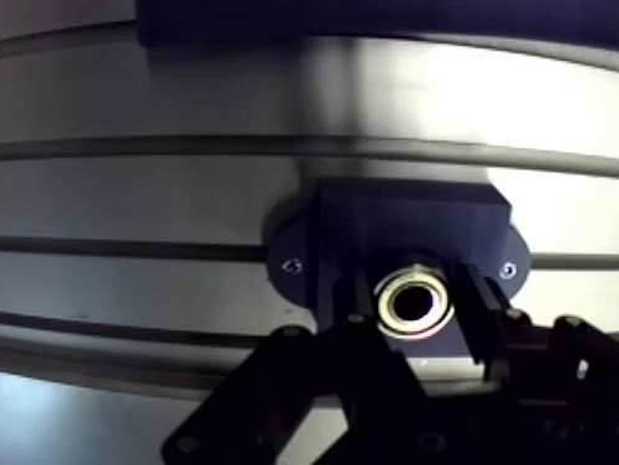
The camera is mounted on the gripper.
Order point [241, 94] and point [194, 381] by distance to the camera: which is closest?
Answer:
point [241, 94]
How far apart are point [470, 362] and point [356, 93] in real space, point to point? Round it.
Answer:
6 in
What distance separates point [314, 31] from the camera? Round it.
Answer:
6 in
camera to point [618, 38] distance pls
Round it.
Answer:
6 in
Give the 3D distance separating point [618, 38] and point [314, 31]. Round it.
Answer:
5 in
I need to know if point [356, 93] is closer than 4 in to the camera.
Answer:
no
Estimate depth: point [470, 362]. Round it.
Answer:
9 in
